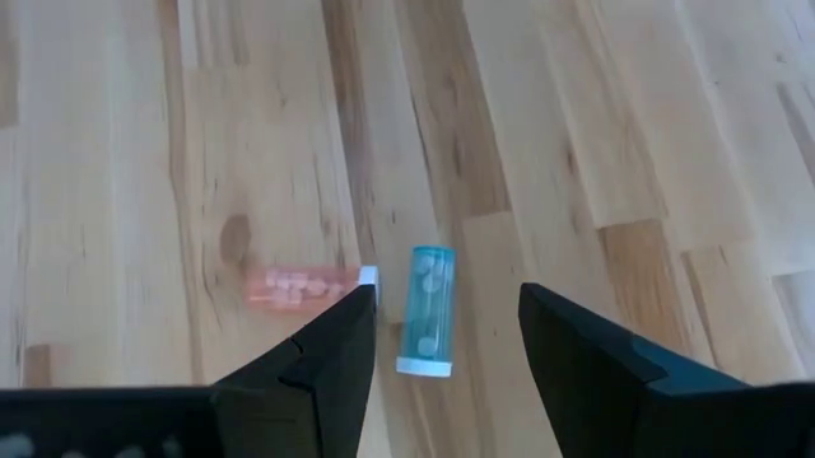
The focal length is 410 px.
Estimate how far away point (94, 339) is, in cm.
21.0
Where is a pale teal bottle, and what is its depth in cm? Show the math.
Location: (425, 355)
Edge pixels: (423, 375), (428, 246)
Size in the image = √((428 - 423)² + (375 - 246)²) = 129 px
Real size ≈ 6.2 cm
Depth = focal length · real size / size in the image = 410 · 6.2 / 129 = 19.7 cm
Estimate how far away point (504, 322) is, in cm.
21.8
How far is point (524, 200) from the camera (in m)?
0.23
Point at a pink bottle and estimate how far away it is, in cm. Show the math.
Location: (284, 288)
Edge pixels: (311, 267), (311, 309)
Size in the image = 309 - 267 = 42 px
Real size ≈ 2.2 cm
Depth = focal length · real size / size in the image = 410 · 2.2 / 42 = 21.5 cm
